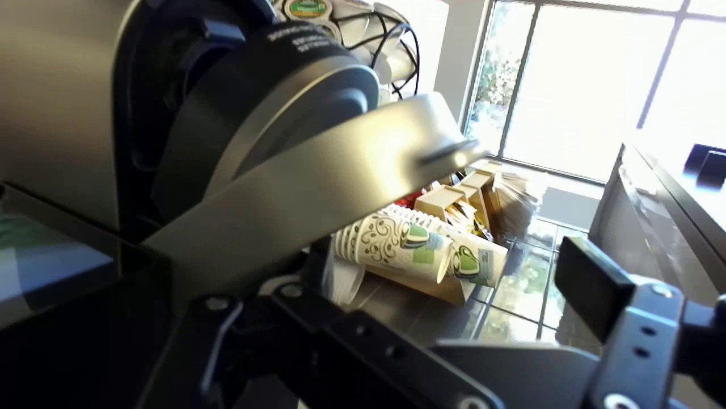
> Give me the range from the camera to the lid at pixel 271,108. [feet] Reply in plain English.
0.6 ft or so.
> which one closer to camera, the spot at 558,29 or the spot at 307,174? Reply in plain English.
The spot at 307,174 is closest.
